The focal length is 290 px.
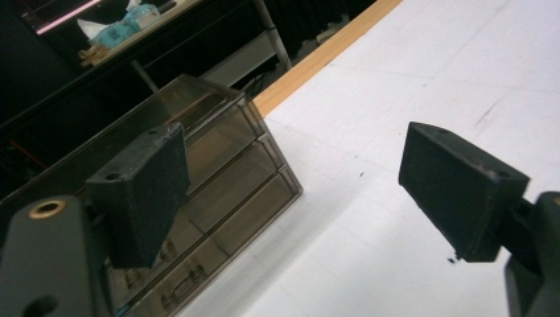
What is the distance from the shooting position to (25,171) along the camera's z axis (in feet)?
4.299

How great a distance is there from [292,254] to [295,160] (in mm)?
100

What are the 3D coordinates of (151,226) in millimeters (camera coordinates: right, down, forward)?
(-35, 18, 78)

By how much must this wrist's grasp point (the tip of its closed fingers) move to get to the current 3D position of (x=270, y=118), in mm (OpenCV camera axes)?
(-17, -46, 251)

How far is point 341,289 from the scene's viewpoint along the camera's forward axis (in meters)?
0.178

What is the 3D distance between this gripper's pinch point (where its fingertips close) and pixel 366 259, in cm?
11.6

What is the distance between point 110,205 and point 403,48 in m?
0.366

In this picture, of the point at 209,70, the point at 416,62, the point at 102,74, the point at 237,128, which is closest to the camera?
the point at 237,128

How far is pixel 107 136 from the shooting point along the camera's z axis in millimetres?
265

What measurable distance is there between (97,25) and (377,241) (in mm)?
1227

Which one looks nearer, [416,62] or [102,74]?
[416,62]

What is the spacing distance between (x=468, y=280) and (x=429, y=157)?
0.354ft

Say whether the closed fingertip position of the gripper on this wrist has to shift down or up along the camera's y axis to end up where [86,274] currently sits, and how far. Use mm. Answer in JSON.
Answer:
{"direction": "down", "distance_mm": 25}

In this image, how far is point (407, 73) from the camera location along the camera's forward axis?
1.006 feet

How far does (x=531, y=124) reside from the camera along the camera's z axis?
20.3cm

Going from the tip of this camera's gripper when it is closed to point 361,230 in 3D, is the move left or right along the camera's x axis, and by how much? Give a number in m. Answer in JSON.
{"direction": "right", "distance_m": 0.052}

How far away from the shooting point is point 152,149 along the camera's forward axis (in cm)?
8.1

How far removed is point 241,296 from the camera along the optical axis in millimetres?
203

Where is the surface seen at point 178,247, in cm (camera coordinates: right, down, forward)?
(-7.0, 6.1, 19.7)

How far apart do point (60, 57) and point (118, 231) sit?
1349 millimetres

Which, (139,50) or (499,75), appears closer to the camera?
(499,75)

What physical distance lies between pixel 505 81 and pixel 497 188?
0.235m

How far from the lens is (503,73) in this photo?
24.9 centimetres

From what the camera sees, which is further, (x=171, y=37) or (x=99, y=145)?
(x=171, y=37)

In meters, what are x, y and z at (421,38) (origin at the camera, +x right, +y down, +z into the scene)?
(0.172, -0.145, 0.345)

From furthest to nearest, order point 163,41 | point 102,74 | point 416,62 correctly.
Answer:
point 163,41 > point 102,74 > point 416,62

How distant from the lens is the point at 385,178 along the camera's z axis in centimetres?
22.2
